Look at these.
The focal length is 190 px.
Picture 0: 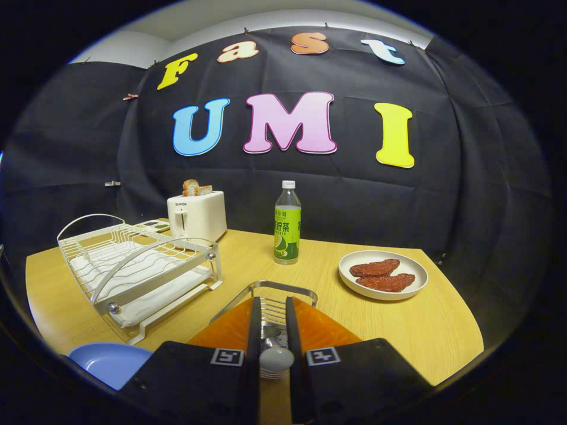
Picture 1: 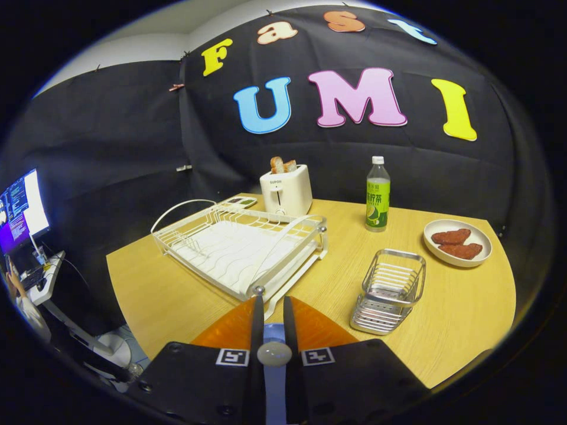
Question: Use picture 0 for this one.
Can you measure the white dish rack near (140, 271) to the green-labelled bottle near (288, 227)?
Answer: Approx. 35.3 cm

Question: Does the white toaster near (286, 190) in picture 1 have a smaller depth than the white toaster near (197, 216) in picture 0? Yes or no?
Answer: No

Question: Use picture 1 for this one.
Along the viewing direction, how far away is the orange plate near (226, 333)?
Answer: Approx. 8.1 cm

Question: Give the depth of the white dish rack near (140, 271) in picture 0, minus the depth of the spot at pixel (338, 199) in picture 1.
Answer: -47.0 cm

